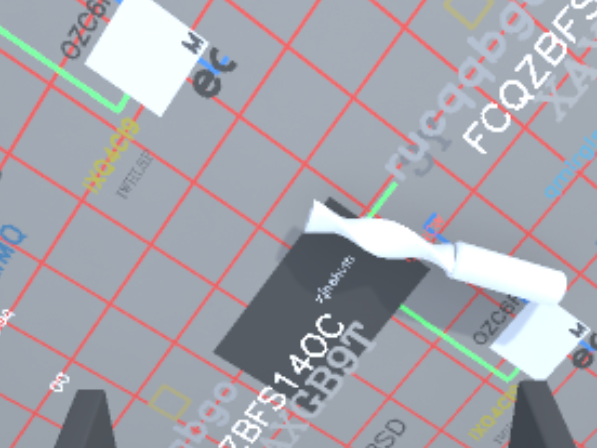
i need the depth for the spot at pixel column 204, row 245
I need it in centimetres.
23.9

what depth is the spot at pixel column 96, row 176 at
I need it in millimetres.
231

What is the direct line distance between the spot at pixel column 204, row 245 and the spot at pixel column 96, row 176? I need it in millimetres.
38

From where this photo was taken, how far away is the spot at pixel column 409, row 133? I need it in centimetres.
23.4

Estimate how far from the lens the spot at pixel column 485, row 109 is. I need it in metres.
0.233

